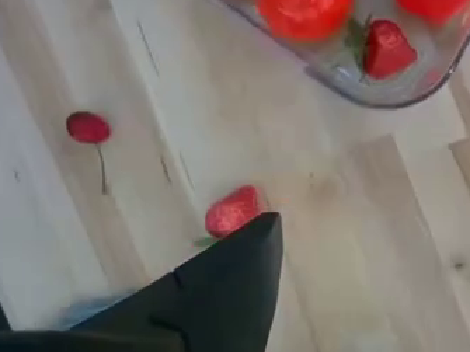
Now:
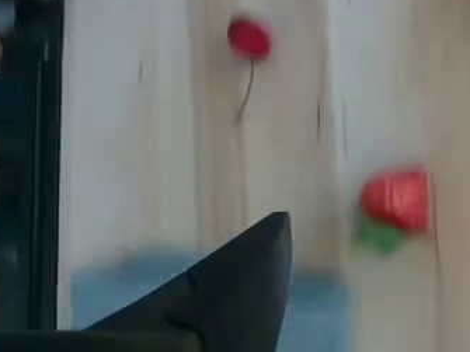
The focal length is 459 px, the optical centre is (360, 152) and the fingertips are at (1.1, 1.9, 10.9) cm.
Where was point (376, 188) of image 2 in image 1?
[211, 215]
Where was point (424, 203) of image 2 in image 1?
[251, 213]
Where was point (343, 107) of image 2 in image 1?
[180, 155]
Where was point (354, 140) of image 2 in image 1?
[195, 177]
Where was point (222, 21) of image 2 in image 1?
[63, 119]
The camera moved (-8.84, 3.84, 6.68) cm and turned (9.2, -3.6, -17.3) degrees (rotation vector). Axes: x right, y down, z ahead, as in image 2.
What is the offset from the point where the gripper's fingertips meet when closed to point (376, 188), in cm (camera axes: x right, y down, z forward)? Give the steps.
Match in image 1: (211, 215)
Lens distortion: small
Corrected for the turn = (211, 215) rotated by (-9.2, 3.6, 17.3) degrees = (215, 245)
Parallax in x = 215 - 376 = -161 px
Pixels from centre = 215 - 360 = -145 px
Depth = (focal length * move right - pixels from centre * move ahead) / parallax = (459 * (-8.84) - (-145) * 6.68) / (-161) = (-4057.56 - (-968.6)) / (-161) = -3088.96 / (-161) = 19.2 cm
Right of the camera = (x - centre x) * depth / focal length = (376 - 360) * 19.2 / 459 = 0.7 cm
Down from the camera = (y - centre y) * depth / focal length = (188 - 152) * 19.2 / 459 = 1.5 cm
Offset = (right, down, depth) - fingertips = (0.7, 1.5, 19.2) - (1.1, 1.9, 10.9) = (-0.4, -0.4, 8.3) cm
Between the fingers? no
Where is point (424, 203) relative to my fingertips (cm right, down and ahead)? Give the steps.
Match in image 1: (251, 213)
Lens distortion: small
Corrected for the turn = (251, 213) rotated by (-9.2, 3.6, 17.3) degrees = (254, 256)
Parallax in x = 254 - 424 = -170 px
Pixels from centre = 254 - 360 = -106 px
Depth = (focal length * move right - pixels from centre * move ahead) / parallax = (459 * (-8.84) - (-106) * 6.68) / (-170) = (-4057.56 - (-708.08)) / (-170) = -3349.48 / (-170) = 19.7 cm
Right of the camera = (x - centre x) * depth / focal length = (424 - 360) * 19.7 / 459 = 2.7 cm
Down from the camera = (y - centre y) * depth / focal length = (203 - 152) * 19.7 / 459 = 2.2 cm
Offset = (right, down, depth) - fingertips = (2.7, 2.2, 19.7) - (1.1, 1.9, 10.9) = (1.6, 0.3, 8.8) cm
Between the fingers? no
